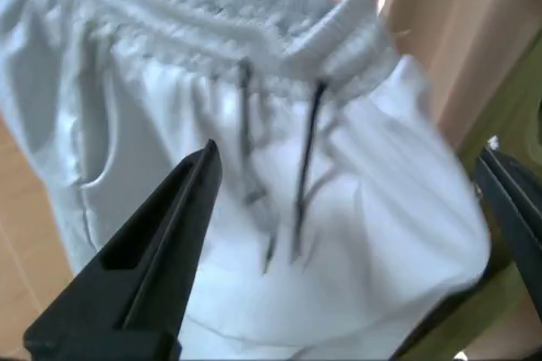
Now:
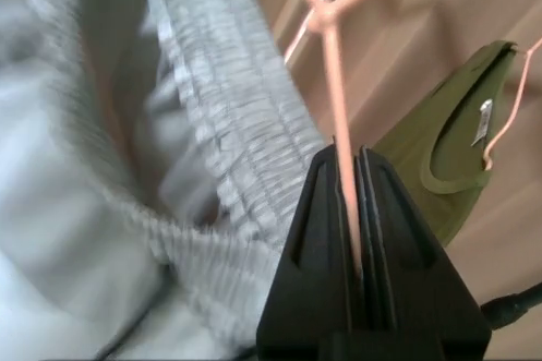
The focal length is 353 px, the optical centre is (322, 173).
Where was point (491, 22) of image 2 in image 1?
out of view
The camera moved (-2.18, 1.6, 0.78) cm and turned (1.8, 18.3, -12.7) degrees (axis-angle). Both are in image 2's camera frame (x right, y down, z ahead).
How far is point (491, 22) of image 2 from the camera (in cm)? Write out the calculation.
Match in image 1: out of view, so can't triangulate
Depth by eye: about 46.3 cm
